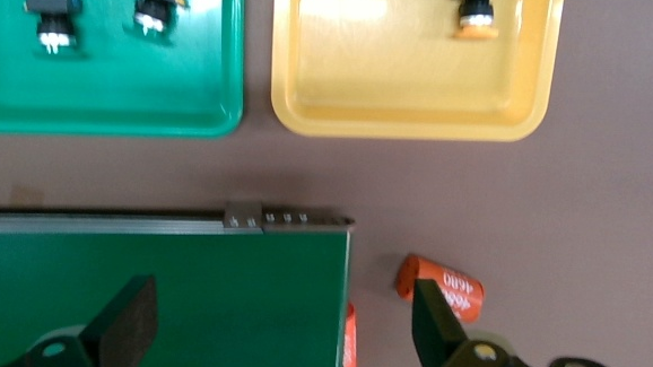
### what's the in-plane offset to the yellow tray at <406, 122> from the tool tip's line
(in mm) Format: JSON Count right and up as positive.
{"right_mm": 97, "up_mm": 37}

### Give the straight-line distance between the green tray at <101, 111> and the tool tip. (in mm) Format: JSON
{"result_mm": 313}

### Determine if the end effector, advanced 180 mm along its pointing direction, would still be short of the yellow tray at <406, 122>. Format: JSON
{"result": true}

